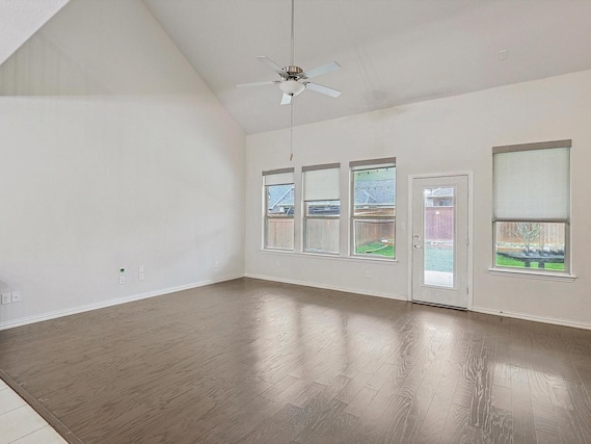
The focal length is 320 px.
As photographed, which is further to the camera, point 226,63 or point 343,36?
point 226,63

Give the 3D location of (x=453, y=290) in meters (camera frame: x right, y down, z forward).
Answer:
(2.42, 1.05, 4.95)

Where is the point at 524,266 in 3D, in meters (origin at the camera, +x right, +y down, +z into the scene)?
(3.18, 0.62, 4.49)

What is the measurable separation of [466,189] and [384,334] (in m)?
2.57

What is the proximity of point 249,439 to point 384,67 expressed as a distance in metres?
4.97

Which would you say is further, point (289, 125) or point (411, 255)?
point (289, 125)

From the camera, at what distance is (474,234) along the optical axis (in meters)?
4.78

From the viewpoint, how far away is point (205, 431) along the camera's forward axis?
208 centimetres

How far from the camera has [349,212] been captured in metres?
6.07

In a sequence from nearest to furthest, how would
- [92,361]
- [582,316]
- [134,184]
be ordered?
[92,361]
[582,316]
[134,184]

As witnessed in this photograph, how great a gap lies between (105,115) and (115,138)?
0.35 metres

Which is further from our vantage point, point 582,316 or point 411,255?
point 411,255

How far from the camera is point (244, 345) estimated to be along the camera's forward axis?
3483 mm

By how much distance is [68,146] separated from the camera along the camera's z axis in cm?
451

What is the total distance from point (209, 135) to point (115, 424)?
5397mm

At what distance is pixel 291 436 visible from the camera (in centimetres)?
202

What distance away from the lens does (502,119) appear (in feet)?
15.0

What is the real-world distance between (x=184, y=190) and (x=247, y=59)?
258 centimetres

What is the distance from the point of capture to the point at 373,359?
123 inches

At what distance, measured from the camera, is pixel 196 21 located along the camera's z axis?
5.31 m

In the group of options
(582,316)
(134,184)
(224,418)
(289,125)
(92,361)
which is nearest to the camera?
(224,418)

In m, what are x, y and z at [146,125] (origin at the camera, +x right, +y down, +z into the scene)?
(-2.49, -1.62, 5.45)

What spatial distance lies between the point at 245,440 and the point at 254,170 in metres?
5.92
